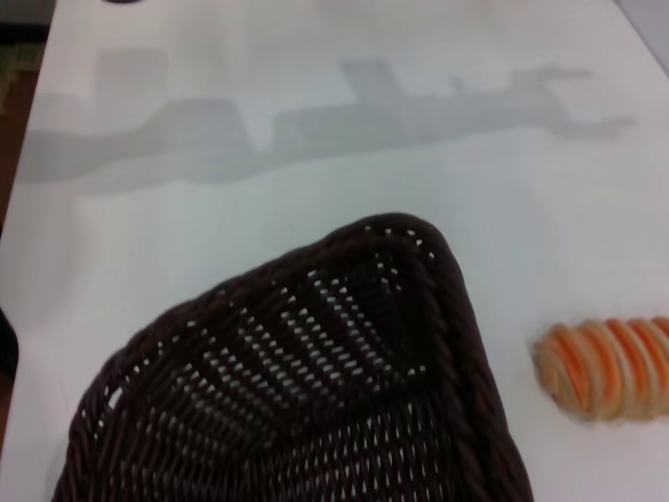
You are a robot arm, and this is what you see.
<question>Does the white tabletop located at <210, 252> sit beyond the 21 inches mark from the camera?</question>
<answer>no</answer>
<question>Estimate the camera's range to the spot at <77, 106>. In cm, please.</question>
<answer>about 49 centimeters</answer>
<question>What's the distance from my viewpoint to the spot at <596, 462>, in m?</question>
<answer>about 0.38 meters</answer>
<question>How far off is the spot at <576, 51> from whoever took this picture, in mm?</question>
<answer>about 641 millimeters</answer>
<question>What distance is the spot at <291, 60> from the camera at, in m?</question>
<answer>about 0.56 meters</answer>
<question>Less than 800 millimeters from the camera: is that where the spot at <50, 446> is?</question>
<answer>yes</answer>
